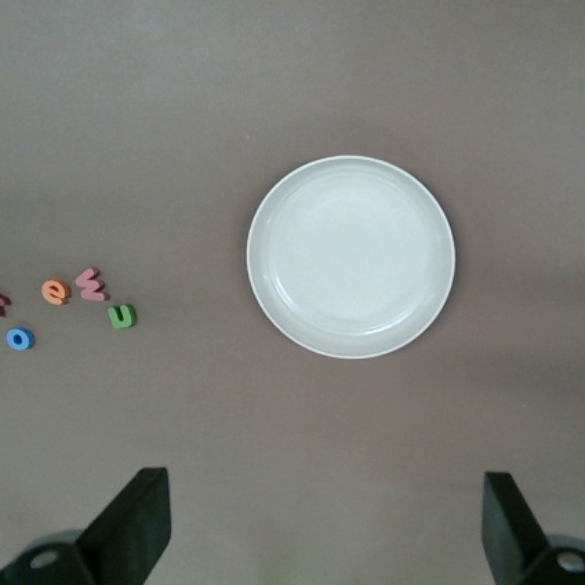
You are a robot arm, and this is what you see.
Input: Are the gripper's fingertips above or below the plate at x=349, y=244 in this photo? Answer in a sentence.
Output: In the photo, the gripper's fingertips are below the plate at x=349, y=244.
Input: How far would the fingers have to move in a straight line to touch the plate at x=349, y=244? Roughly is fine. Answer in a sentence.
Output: I estimate 38 cm.
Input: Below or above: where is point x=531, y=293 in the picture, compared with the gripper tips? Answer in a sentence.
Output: In the picture, point x=531, y=293 is above the gripper tips.
